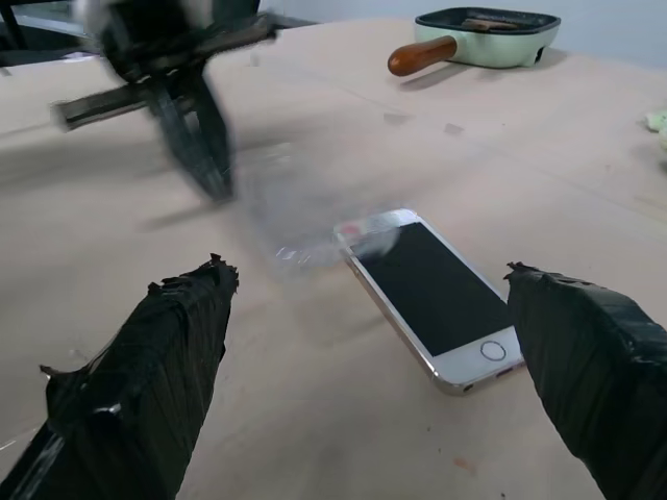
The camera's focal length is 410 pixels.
**Tell me how far into the scene the point at (446,119) sits, measured from the camera. No need to be exact.**
I'd estimate 37 centimeters.

**What's the as-the-crow-flies distance from the point at (153,236) to the point at (446,119)? No need to be exact.**
Looks like 27 centimeters.

**Which is farther from the spot the photo was taken from, the point at (293,256) or the point at (408,313)?**
It would be the point at (293,256).

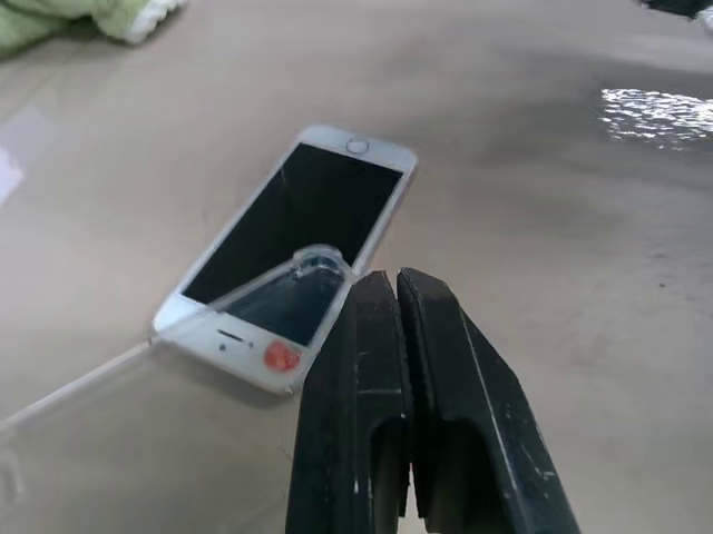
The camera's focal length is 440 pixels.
**Tell me how far into the scene the point at (508,308) sits, measured from the camera. No need to be exact.**
I'd estimate 15 centimeters.

**What's the as-the-crow-flies distance from the point at (514,20) to the point at (387,327)? No need to be exact.**
Looks like 26 centimeters.

**Which is farther from the spot the photo was taken from, the point at (232,482) or the point at (387,327)?**
It would be the point at (232,482).

